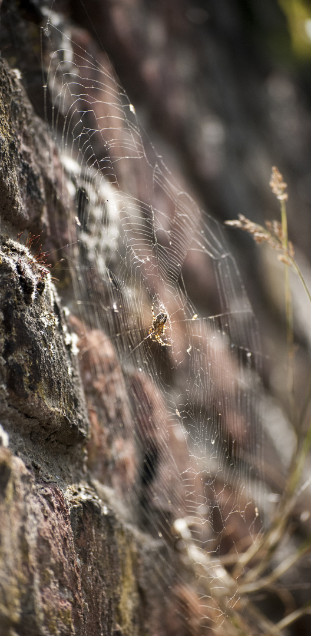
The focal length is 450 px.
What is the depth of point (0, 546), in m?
0.11
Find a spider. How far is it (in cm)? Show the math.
Pixel: (158, 327)
Opposite edges: (153, 304), (162, 346)
Size in the image = sqrt((162 - 153)**2 + (346 - 304)**2) = 43 px
Actual size ~ 2.0 cm
Depth = focal length * actual size / size in the image = 450 * 2.0 / 43 = 20.9 cm
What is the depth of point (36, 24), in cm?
18.9
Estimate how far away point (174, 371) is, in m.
0.22
